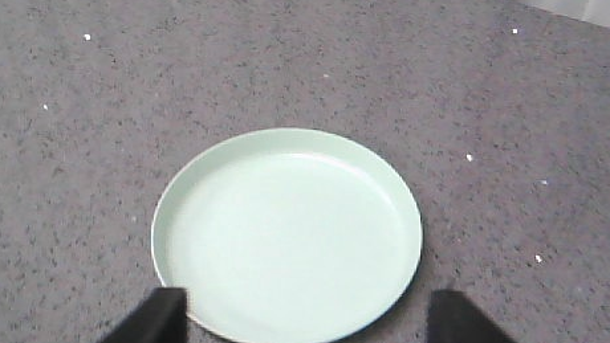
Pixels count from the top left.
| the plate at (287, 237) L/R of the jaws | Left |
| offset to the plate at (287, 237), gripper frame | Left by 0.5 inches, then down by 5.5 inches, then forward by 12.3 inches |
